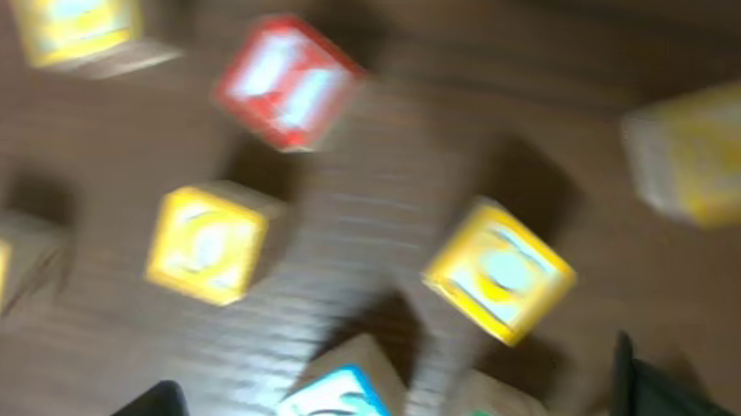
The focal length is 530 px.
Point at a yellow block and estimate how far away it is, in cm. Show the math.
Location: (212, 228)
Edge pixels: (157, 228), (257, 261)
Apparent size = √((257 − 157)² + (261 − 228)²) = 105 px
Real size ≈ 3.3 cm
Distance = focal length × real size ÷ apparent size = 530 × 3.3 ÷ 105 = 16.7 cm
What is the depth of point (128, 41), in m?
0.162
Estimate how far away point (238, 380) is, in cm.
20.2
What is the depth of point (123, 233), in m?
0.199
